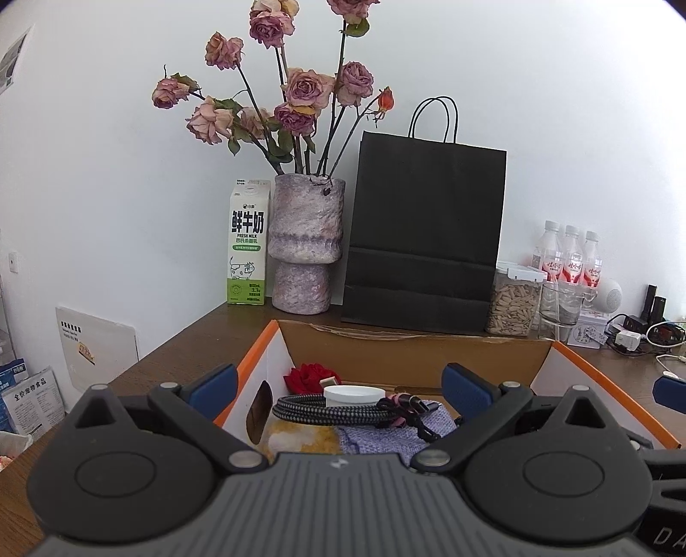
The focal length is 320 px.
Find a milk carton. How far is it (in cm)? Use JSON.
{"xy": [246, 275], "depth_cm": 57.6}
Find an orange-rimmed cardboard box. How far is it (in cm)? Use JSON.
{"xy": [396, 362], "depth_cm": 33.1}
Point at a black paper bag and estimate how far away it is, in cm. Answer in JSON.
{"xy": [427, 213], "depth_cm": 50.7}
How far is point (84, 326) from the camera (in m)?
0.78
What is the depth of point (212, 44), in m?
0.38
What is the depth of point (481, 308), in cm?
51.9
